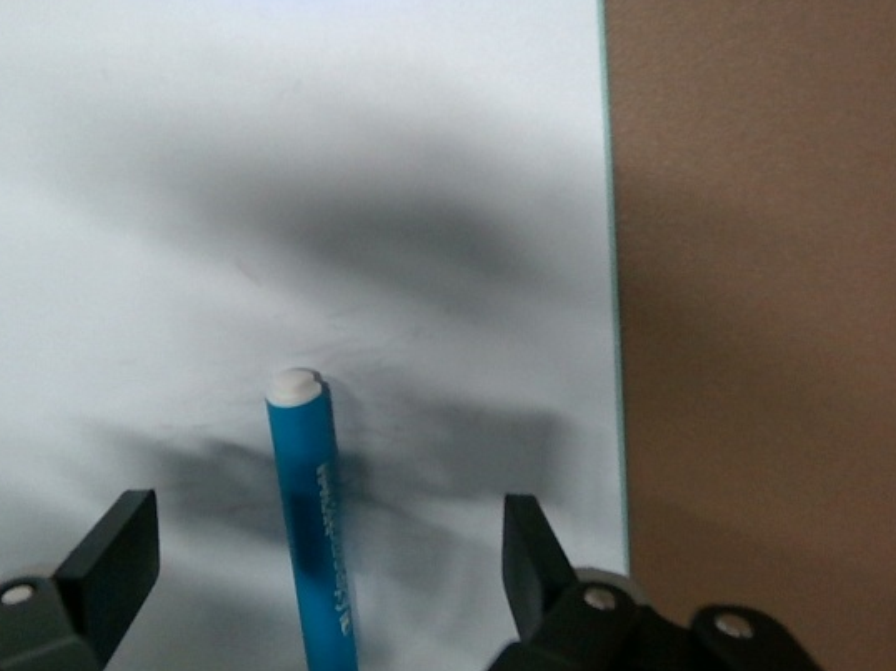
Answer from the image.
**tell me up or down in the wrist image to point at the blue marker located at (298, 398)
Answer in a sentence.**
To be aimed dead at the blue marker located at (298, 398), I should move in my camera view up.

**Is the blue marker located at (298, 398) rightward of where the gripper currently is? True or false?**
false

**What is the depth gap between the gripper fingertips and the blue marker located at (298, 398), along the approach direction only? No need to be exact. Answer in a sentence.**
In the gripper's forward direction, the gap from the tips to the blue marker located at (298, 398) measures 13 millimeters.

